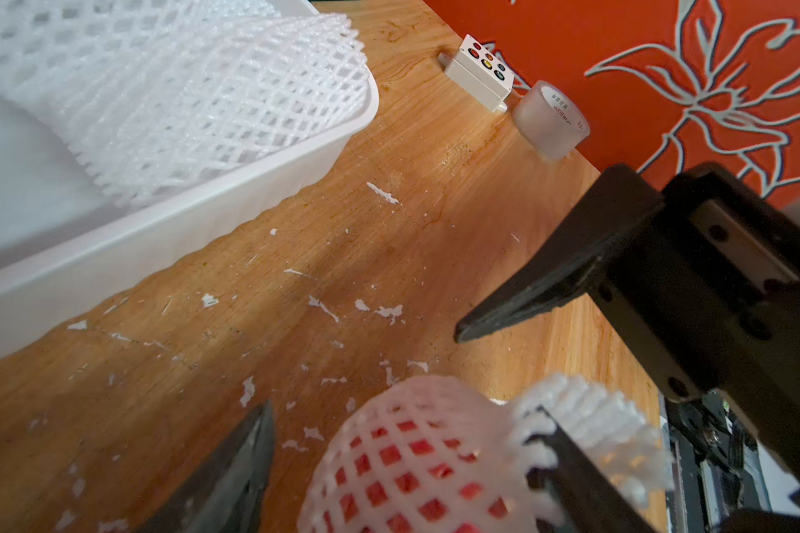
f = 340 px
Q1. Is more or less of the tape roll found on the photo's right half than on its left half? Answer in JSON.
A1. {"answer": "more"}

Q2. To hide the part of the white tray located at [28, 274], which half of the photo should you cover, the left or right? Answer in JSON.
A2. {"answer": "left"}

